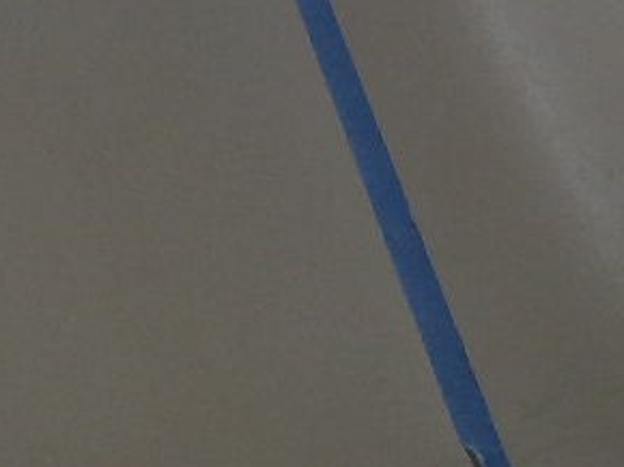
| range the surface at (218, 280) to the surface at (463, 317) (mm) | 70 |
| depth reading for the surface at (145, 379) (mm) | 273 |
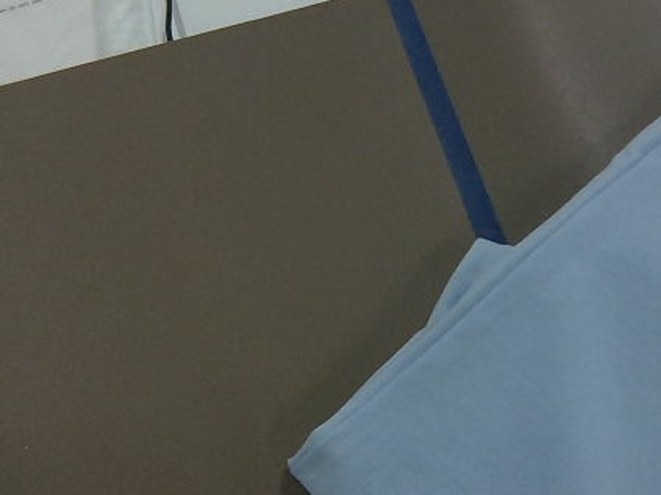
| range the surface at (289, 311) to the surface at (638, 406) (mm) | 127 |
| depth reading for the surface at (638, 406) (mm) | 242 |
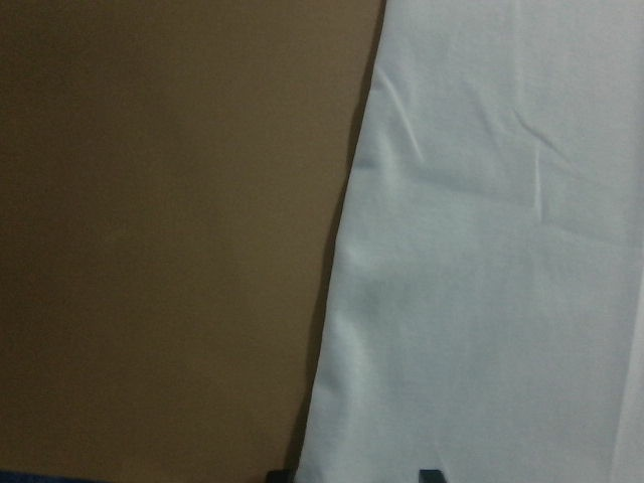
| range the surface at (227, 330) to the surface at (640, 20) (mm) | 239 |
| depth reading for the surface at (267, 437) (mm) | 154 |
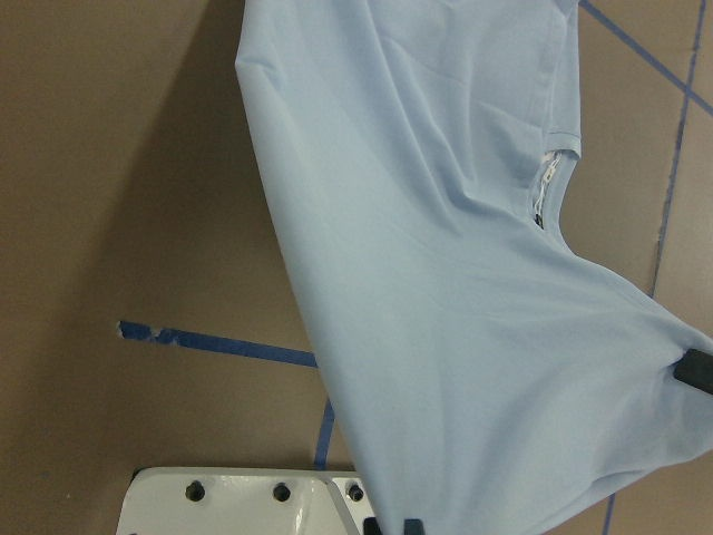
| range the surface at (126, 215) to the surface at (38, 282) (mm) | 59 |
| depth reading for the surface at (70, 202) (mm) | 291 |
